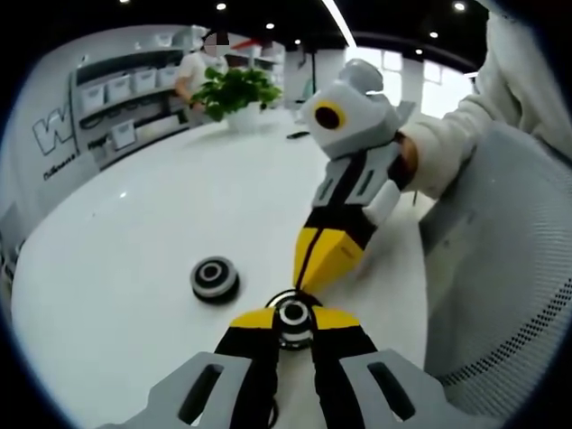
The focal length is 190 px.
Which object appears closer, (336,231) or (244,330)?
(244,330)

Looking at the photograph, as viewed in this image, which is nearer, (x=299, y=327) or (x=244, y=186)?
(x=299, y=327)

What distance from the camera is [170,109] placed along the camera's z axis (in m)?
2.128

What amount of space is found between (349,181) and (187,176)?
0.355m

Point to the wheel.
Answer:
(294, 316)

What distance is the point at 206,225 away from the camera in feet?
0.766

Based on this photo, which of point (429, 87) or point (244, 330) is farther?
point (429, 87)

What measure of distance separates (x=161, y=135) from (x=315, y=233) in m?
2.535

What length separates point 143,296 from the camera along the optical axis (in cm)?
14.1

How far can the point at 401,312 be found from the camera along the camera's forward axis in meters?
0.127

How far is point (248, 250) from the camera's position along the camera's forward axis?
19.7cm

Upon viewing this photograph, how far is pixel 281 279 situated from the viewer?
0.166 m

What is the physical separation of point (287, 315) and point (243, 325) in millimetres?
40

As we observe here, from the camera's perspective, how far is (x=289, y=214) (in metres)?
0.248

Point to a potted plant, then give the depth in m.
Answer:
[234, 92], 0.601 m

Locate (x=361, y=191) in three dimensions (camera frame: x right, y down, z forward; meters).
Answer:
(0.053, -0.017, 0.127)

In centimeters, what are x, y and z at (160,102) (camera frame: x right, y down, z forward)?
(-179.6, -159.8, 195.1)

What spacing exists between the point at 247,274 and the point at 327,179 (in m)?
0.117

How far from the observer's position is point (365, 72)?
0.373 feet

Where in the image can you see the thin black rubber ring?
(286, 297)
